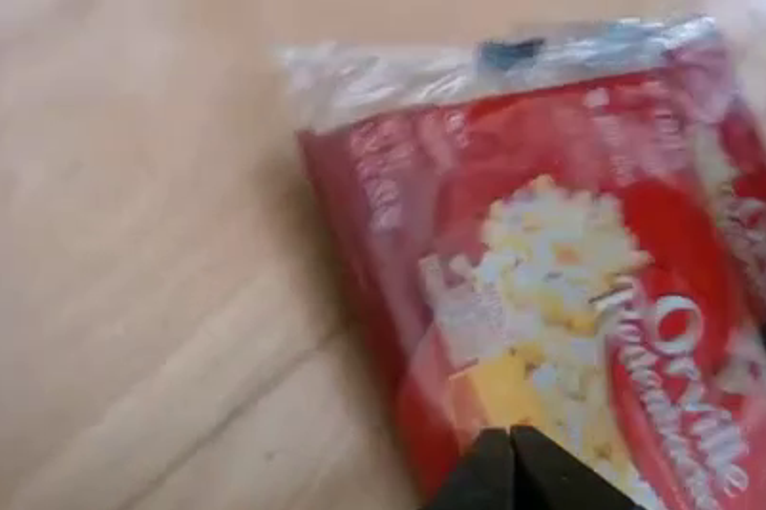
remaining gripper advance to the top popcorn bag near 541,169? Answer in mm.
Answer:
36 millimetres
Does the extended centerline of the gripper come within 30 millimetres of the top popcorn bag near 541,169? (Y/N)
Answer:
N
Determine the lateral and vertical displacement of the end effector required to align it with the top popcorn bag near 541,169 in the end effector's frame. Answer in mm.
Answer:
right by 10 millimetres / up by 45 millimetres
